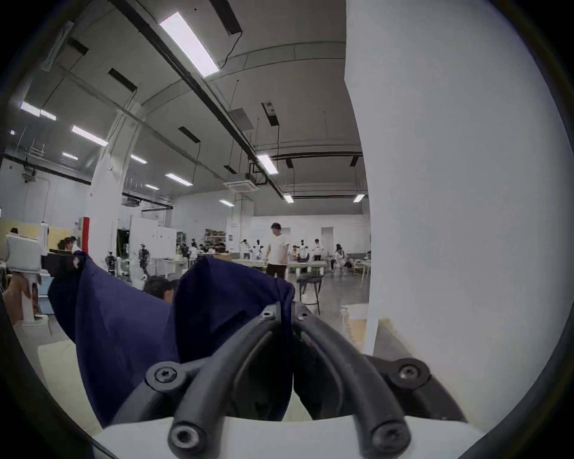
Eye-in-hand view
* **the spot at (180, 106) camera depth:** 3624 millimeters
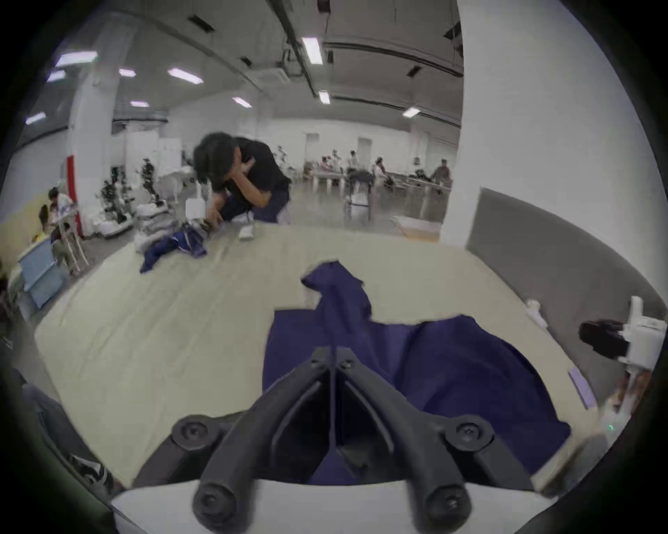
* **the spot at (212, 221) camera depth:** 871 millimeters
